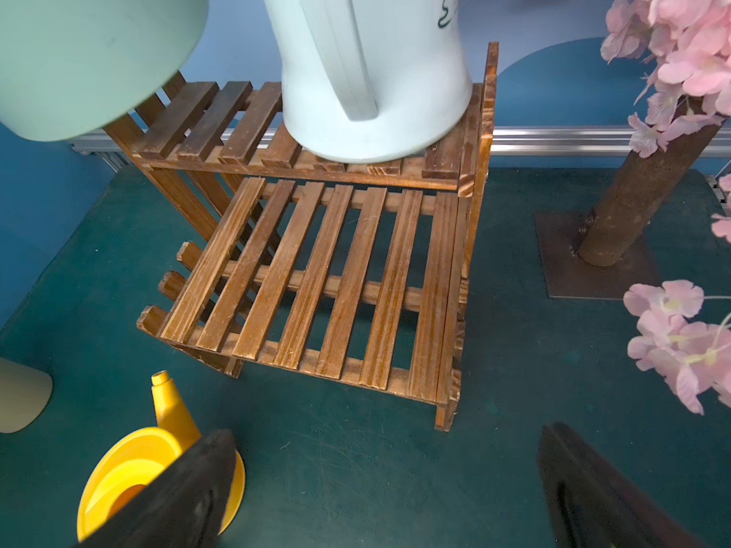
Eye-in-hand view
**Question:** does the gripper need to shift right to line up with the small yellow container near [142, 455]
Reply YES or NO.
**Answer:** NO

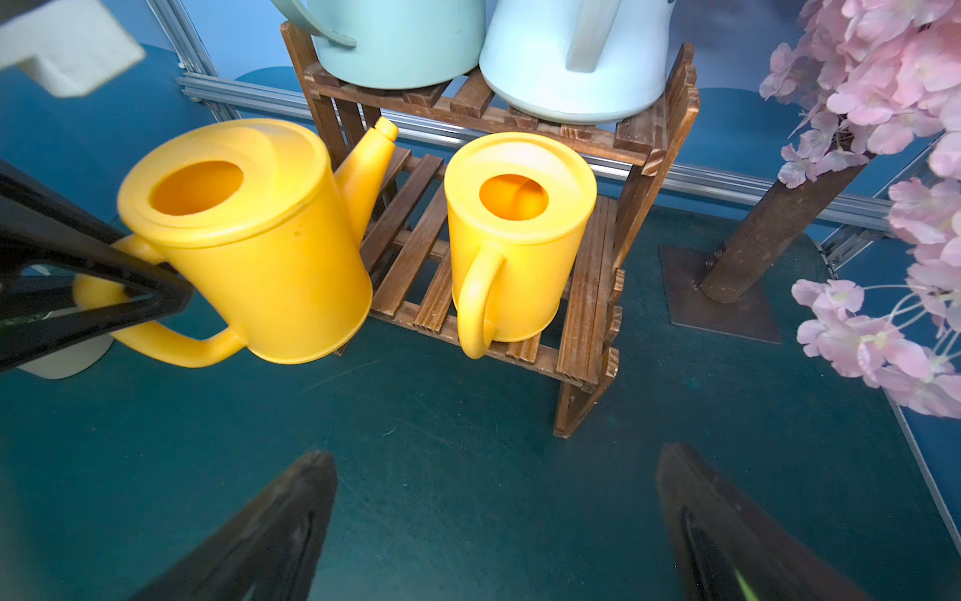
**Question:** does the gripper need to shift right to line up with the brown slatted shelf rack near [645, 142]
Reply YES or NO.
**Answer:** YES

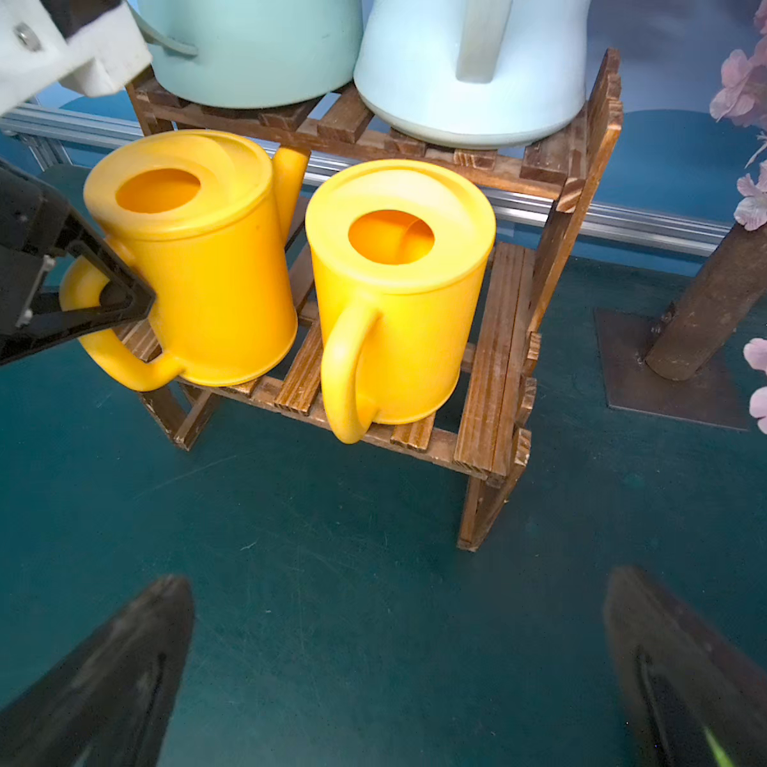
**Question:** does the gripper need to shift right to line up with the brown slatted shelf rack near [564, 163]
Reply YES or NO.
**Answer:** YES

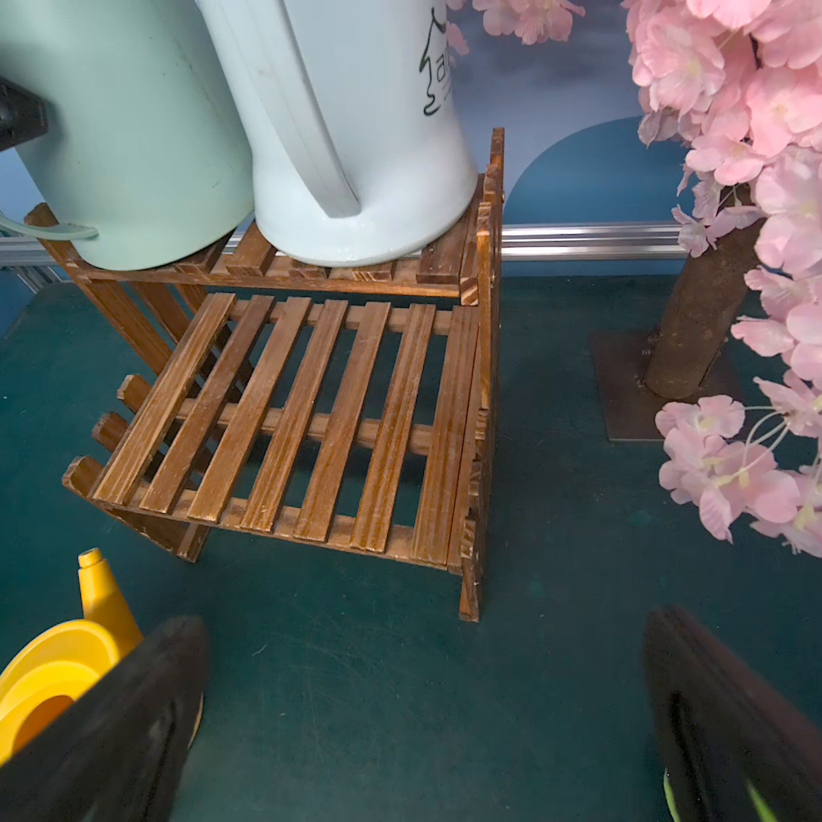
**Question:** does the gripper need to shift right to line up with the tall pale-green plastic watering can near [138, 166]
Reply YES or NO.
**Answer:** NO

